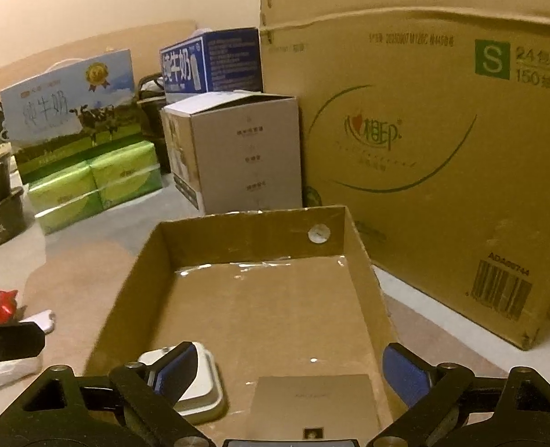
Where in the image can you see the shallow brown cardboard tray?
(362, 270)

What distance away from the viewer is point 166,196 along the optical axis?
60.4 centimetres

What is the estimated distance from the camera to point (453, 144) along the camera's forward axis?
24.2 cm

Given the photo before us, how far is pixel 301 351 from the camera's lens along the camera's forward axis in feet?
0.890

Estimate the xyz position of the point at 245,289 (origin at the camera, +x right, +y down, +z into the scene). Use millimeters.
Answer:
(-31, 69, 350)

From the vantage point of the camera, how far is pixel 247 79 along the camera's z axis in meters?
0.473

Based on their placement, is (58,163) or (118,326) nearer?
(118,326)

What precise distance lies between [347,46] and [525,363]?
335 mm

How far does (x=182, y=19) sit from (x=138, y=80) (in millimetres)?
442

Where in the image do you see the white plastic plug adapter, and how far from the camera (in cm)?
[205,383], 21.7 cm

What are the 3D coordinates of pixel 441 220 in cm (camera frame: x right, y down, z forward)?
(14.7, -0.6, 27.6)

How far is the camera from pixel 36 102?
48.8cm

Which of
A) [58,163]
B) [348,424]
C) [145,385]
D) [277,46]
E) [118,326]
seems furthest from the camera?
[58,163]

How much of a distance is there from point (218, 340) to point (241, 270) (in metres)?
0.103

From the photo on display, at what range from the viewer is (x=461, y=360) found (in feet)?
0.783

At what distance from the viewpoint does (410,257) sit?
0.321 metres

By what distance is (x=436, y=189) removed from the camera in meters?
0.271

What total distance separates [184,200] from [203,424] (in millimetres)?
420

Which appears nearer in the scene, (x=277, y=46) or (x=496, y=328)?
(x=496, y=328)
